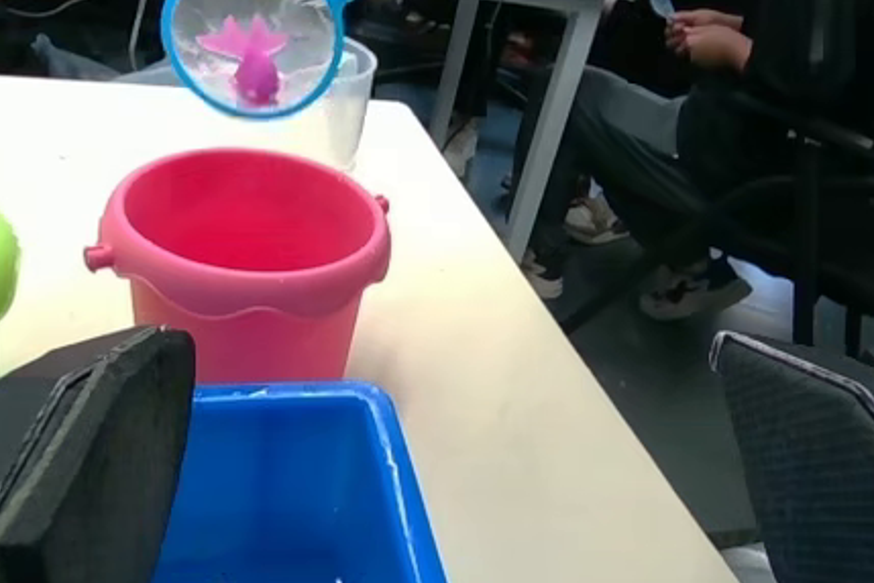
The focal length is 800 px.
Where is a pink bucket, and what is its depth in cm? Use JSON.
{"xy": [249, 249], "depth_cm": 33.3}
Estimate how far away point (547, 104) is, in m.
1.339
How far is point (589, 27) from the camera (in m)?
1.223
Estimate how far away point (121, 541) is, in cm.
7.0
